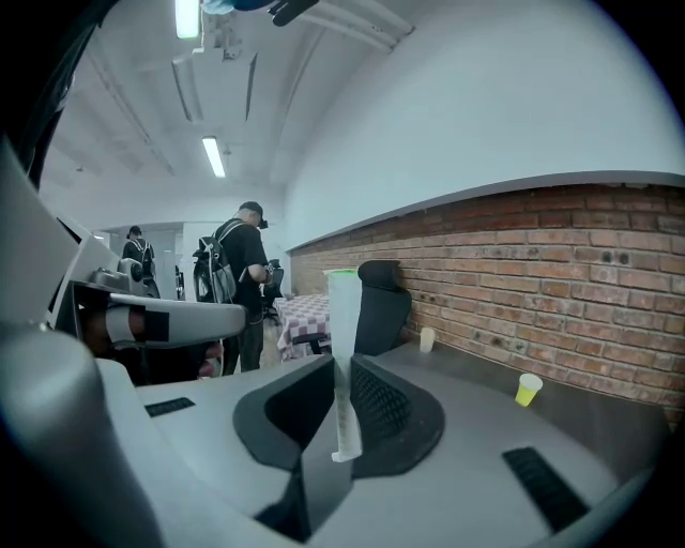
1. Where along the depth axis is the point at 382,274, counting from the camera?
0.86 m
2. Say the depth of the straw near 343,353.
0.10 m
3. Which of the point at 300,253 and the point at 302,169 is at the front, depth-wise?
the point at 302,169
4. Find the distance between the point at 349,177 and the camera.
1.09 m
